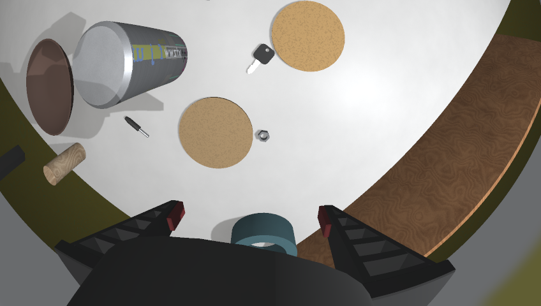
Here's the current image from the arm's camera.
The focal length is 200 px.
Quick sanity check: the coaster @ (x=215, y=132) more than 400 mm out from the camera? True or false? Answer: false
Could you estimate how far the can @ (x=125, y=62) is from the camera? Answer: 97 mm
What's farther from the viewpoint: the nut @ (x=264, y=139) or the key @ (x=261, y=57)? Answer: the nut
Need depth of the plug @ (x=135, y=125) from the camera. Answer: 232 mm
Calculate the distance from the nut @ (x=264, y=139) to the plug @ (x=135, y=125). Answer: 179 mm
Compare the depth of the spot at (x=293, y=57) and the spot at (x=201, y=157). Which is farther? Answer: the spot at (x=201, y=157)
